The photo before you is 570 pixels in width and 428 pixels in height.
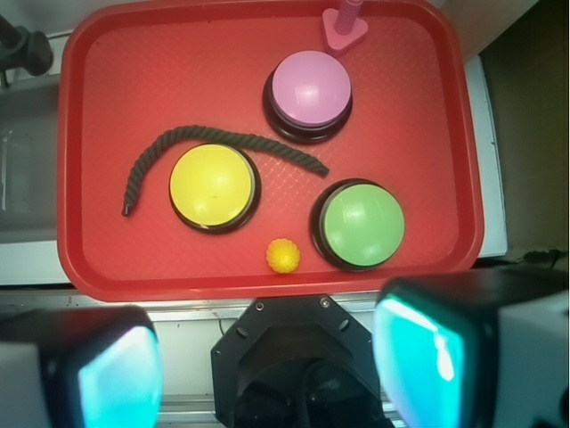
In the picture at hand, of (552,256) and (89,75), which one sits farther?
(89,75)

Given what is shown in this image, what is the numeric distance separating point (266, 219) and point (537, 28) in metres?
0.305

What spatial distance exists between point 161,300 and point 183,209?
86mm

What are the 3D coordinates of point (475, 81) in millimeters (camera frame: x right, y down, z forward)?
(223, -149, 301)

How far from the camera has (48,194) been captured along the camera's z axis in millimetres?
282

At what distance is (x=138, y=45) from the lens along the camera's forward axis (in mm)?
290

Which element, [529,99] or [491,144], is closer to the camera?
[529,99]

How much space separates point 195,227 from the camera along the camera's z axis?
267 mm

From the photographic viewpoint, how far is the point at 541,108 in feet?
0.781

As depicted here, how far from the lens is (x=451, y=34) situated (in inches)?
11.30

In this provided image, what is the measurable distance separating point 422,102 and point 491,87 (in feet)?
0.280

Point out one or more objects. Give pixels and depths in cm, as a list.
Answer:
- pink button (312,91): 26.2 cm
- yellow corn toy (283,254): 26.0 cm
- yellow button (214,185): 25.1 cm

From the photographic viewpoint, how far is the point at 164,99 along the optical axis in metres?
0.288

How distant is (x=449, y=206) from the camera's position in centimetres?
28.8

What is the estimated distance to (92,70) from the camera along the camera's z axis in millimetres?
287

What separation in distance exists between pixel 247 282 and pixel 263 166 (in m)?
0.112

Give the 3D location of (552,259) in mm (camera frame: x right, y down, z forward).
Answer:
(253, 37, 239)
